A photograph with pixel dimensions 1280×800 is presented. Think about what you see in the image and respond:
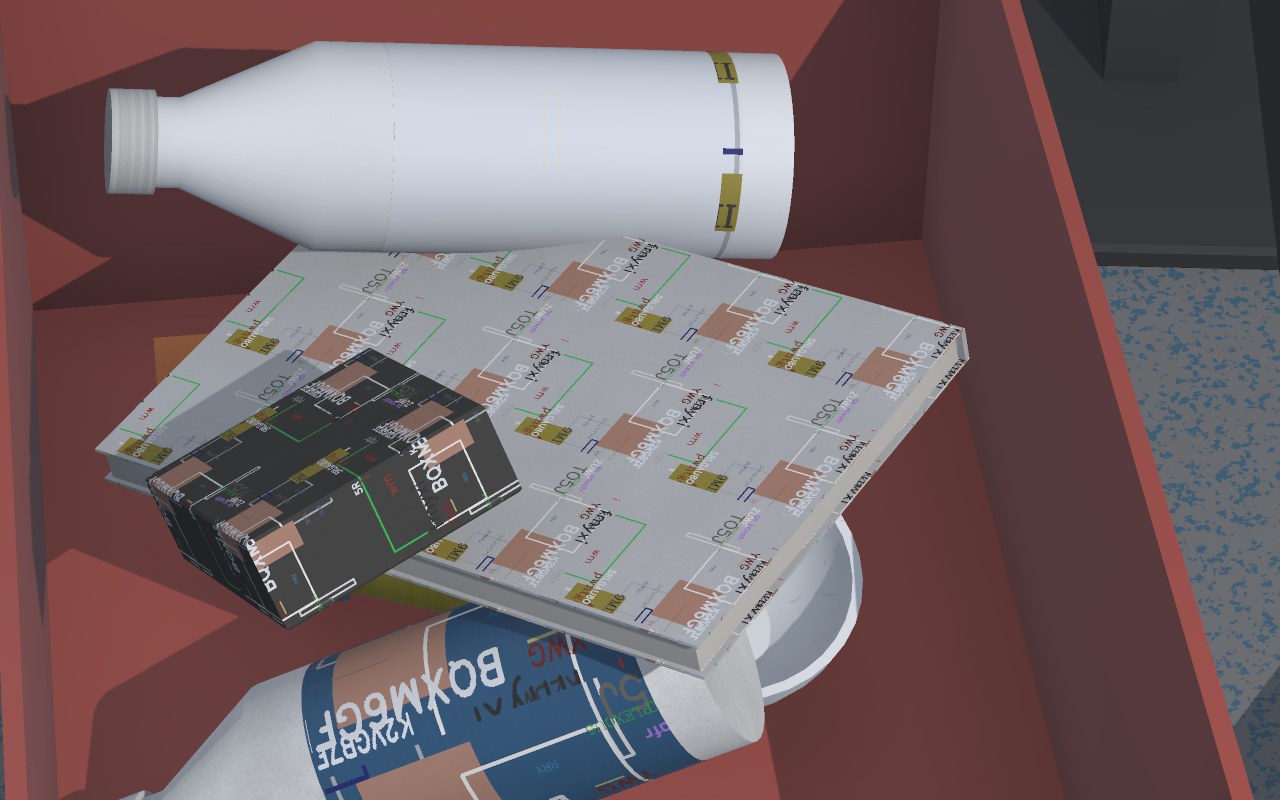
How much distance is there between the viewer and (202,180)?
128.8cm

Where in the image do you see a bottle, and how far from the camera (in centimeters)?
[476, 147], 128.3 centimeters

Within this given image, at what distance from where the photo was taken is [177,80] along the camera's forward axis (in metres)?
1.395

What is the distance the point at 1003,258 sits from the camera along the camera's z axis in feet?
4.402

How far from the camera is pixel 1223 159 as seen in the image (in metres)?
1.503

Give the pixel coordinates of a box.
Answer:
(333, 486)

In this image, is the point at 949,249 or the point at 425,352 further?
the point at 949,249

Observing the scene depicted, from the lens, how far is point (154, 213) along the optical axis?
143.2cm

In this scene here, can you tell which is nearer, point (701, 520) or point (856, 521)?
point (701, 520)

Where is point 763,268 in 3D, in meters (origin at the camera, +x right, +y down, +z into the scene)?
(0.040, -0.043, 1.473)

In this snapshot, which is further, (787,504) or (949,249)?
(949,249)

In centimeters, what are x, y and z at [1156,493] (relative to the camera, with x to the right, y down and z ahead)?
(13.4, 2.4, 117.2)

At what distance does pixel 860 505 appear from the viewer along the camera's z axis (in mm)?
1399

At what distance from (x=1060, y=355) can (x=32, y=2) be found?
0.334 metres

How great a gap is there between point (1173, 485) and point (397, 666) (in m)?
0.296

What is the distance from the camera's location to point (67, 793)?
51.70 inches

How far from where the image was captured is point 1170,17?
1.510 m

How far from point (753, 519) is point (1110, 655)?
0.358 ft

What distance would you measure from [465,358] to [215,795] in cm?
14.1
